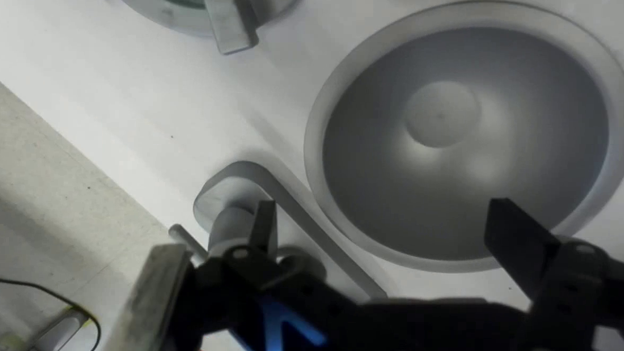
**So how far away from us is the sink at 441,195 in this picture?**
23.9 centimetres from the camera.

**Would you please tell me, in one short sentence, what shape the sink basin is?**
The sink basin is a round bowl.

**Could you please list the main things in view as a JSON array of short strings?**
["grey sink", "grey faucet", "white countertop", "black gripper", "partly visible grey round object", "black cable", "floor"]

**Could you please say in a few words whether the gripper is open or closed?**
The gripper is open.

